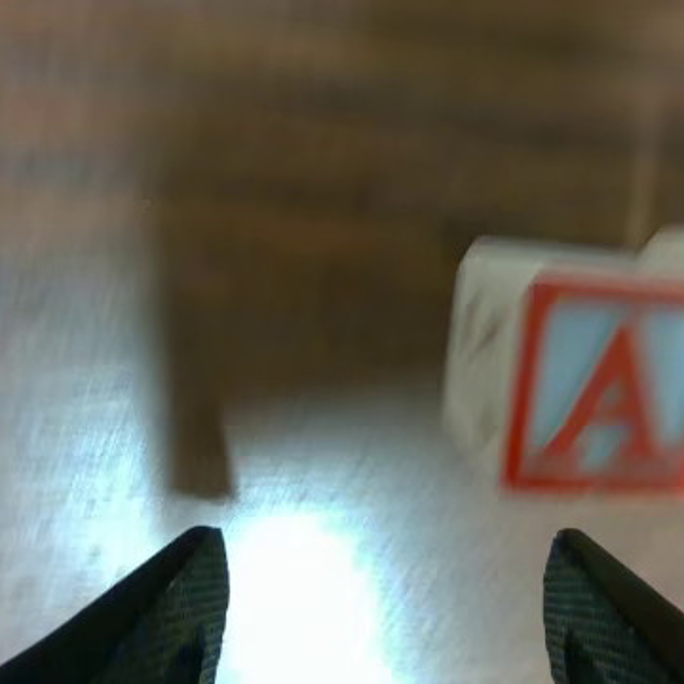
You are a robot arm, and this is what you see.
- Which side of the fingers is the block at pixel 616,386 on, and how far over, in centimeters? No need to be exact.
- Probably 3 centimeters right.
